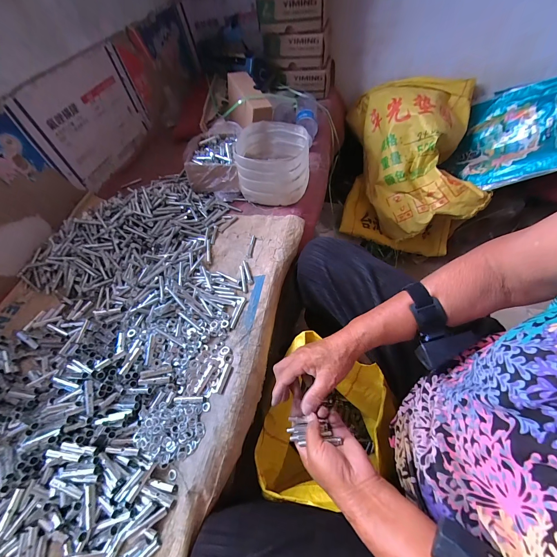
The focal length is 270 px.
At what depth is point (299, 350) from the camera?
1.299 feet

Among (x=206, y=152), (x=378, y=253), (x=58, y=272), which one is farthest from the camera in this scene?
(x=378, y=253)

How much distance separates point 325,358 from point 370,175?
0.733 meters

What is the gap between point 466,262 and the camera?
0.344 m

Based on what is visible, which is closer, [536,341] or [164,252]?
[536,341]

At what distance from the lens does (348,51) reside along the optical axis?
82.9 centimetres

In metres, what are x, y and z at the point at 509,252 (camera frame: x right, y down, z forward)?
(0.258, -0.029, 0.304)

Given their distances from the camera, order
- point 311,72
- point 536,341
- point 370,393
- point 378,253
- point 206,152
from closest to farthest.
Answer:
point 536,341
point 370,393
point 206,152
point 311,72
point 378,253

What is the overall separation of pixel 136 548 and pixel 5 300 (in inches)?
19.67

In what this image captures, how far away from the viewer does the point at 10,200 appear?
1.741 feet

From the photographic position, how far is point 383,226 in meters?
0.935

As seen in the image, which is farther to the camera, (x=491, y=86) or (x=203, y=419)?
(x=491, y=86)

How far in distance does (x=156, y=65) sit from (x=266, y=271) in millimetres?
790

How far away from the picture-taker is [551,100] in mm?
729

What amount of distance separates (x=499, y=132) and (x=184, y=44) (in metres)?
1.054

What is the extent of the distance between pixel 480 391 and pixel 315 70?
927 mm

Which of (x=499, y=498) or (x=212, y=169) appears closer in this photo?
(x=499, y=498)

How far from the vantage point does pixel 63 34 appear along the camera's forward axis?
1.908 feet

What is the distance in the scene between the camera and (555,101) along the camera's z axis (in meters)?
0.717

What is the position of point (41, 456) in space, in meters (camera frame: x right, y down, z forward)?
(-0.299, 0.225, 0.343)

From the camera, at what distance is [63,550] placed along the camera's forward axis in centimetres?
31.2

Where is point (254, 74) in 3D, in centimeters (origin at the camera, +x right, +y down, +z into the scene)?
(-7.2, -60.3, 80.3)

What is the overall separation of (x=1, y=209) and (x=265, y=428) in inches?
25.13
